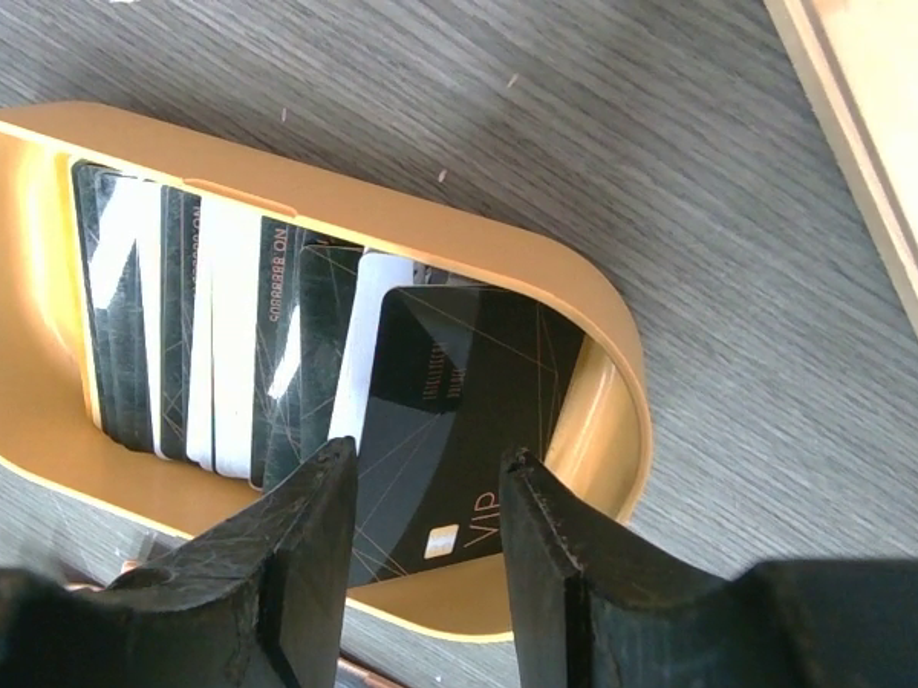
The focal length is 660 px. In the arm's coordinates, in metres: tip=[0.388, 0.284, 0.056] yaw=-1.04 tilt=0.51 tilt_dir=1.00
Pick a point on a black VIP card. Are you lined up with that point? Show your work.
Black VIP card: at (458, 398)
Spot straight below the gripper: (444, 421)
Offset right in the picture ~ 0.004 m
Offset up in the picture ~ 0.006 m
Picture right, in the arm's axes = (cos(yaw), sin(yaw)) = (cos(-1.04), sin(-1.04)) = (0.506, -0.862)
Picture up, in the arm's axes = (-sin(yaw), cos(yaw)) = (0.862, 0.506)
Move = offset right * picture right + offset up * picture up = 0.004 * (0.506, -0.862) + 0.006 * (0.862, 0.506) = (0.007, 0.000) m
New position = tip + move = (0.388, 0.284) + (0.007, 0.000) = (0.395, 0.284) m
Distance to move = sqrt(0.007**2 + 0.000**2) = 0.007 m
Lined up (within 0.02 m)? 0.007 < 0.02, so yes
